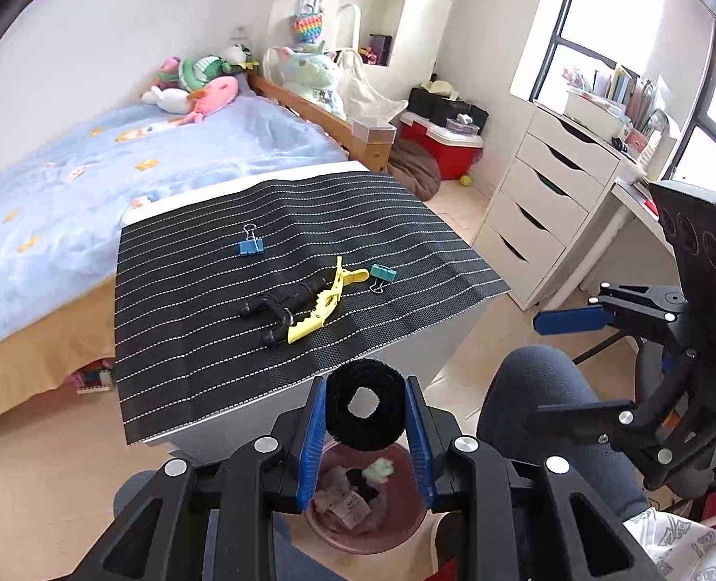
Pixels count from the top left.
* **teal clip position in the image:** <383, 272>
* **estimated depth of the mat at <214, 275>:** 28.8 centimetres
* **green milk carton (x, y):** not in this picture
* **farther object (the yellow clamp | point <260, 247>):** point <260, 247>
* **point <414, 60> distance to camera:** 133.6 centimetres
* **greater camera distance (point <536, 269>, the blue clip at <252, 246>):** point <536, 269>
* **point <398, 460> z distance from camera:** 48.1 centimetres
